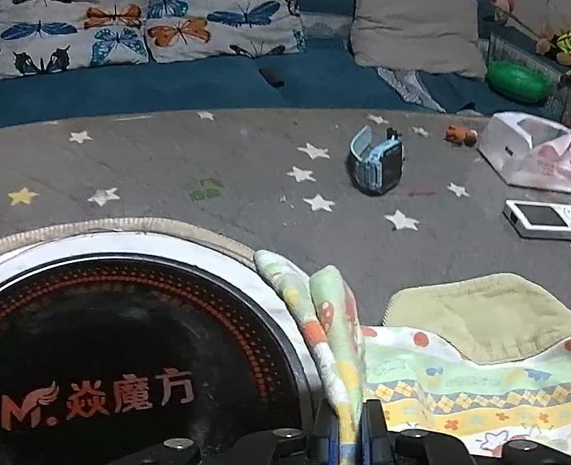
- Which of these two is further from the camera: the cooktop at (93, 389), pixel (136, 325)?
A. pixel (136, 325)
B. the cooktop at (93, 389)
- A.
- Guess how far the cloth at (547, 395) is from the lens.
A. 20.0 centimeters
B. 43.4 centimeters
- A.
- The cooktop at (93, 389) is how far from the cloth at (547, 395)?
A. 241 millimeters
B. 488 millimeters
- A.
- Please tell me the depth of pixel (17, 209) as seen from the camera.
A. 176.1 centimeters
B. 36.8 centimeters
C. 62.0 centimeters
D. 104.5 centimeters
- B.
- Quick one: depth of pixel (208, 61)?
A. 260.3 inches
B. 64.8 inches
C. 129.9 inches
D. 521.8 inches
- B.
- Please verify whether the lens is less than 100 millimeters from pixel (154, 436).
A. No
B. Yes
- A.
